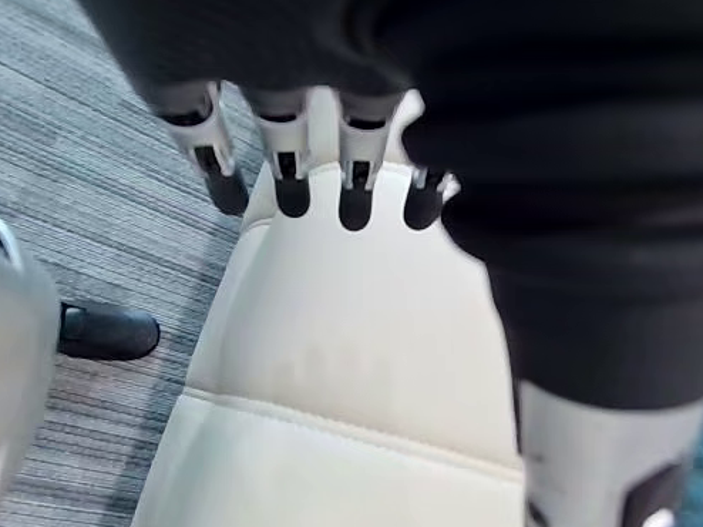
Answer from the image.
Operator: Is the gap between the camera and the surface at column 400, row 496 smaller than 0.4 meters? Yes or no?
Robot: yes
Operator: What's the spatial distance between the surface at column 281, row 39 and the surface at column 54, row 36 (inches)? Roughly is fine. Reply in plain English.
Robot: From the surface at column 281, row 39 to the surface at column 54, row 36 it is 26 inches.
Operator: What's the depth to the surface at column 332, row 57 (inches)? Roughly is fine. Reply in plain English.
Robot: Seen from the camera, the surface at column 332, row 57 lies at a depth of 3 inches.
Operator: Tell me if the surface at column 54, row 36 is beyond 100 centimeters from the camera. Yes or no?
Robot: no
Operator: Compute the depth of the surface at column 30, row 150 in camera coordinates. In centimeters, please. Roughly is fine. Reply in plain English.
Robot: Looking through the camera, the surface at column 30, row 150 is about 51 centimeters away.
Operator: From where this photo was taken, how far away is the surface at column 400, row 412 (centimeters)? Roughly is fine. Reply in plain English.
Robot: In camera coordinates, the surface at column 400, row 412 has a depth of 23 centimeters.
